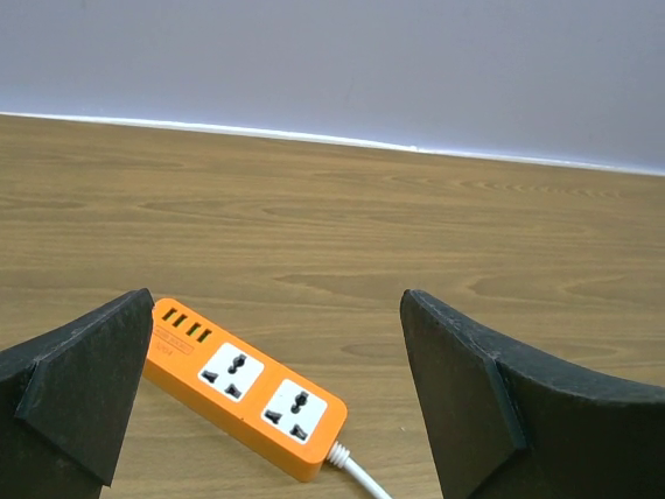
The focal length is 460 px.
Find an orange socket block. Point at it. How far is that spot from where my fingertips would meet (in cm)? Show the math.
Where the fingertips would meet: at (276, 298), depth ≈ 14.9 cm
Orange socket block: at (277, 412), depth ≈ 29.0 cm
Ahead = object depth - fingertip depth = 29.0 - 14.9 = 14.1 cm
Right of the fingertips ≈ -0.6 cm
Down from the fingertips ≈ 8.8 cm
Straight-line distance = √(ahead² + right² + down²) = √(14.1² + (-0.6)² + 8.8²) = 16.6 cm
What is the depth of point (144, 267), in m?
0.396
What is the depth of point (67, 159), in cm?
48.3
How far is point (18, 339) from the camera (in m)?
0.329
